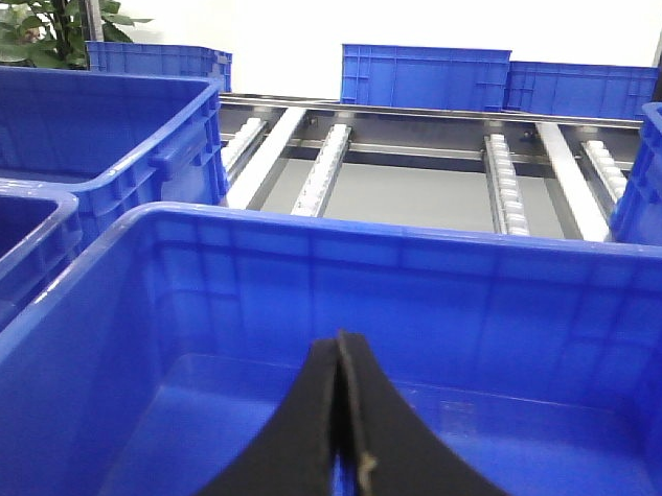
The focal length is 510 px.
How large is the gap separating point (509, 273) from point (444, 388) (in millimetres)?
135

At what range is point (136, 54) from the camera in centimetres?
173.7

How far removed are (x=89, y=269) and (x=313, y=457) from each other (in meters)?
0.314

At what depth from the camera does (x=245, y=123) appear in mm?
1055

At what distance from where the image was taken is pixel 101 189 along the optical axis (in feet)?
1.452

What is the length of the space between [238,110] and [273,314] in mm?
707

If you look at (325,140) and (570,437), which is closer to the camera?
(570,437)

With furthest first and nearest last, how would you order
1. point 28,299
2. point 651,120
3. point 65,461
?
point 651,120, point 28,299, point 65,461

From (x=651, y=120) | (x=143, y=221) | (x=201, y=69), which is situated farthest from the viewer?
(x=201, y=69)

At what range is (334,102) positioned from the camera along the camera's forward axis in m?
1.088

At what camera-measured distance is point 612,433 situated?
16.70 inches

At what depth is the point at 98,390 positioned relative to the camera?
14.46 inches

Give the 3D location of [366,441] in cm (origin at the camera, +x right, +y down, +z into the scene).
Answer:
(0.5, 2.8, 7.5)

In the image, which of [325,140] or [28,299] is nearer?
[28,299]

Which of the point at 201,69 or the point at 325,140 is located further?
the point at 201,69

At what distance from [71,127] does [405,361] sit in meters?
0.598

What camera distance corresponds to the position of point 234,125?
1.062m

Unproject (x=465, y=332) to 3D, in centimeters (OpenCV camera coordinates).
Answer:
(10.9, 6.8, 41.9)

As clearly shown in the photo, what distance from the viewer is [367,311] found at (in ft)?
1.391

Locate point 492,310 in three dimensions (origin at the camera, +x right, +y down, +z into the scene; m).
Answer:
(0.124, 0.048, 0.401)

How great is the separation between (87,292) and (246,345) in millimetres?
168

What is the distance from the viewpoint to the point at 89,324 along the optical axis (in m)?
0.347

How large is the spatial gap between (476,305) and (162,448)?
27.0cm
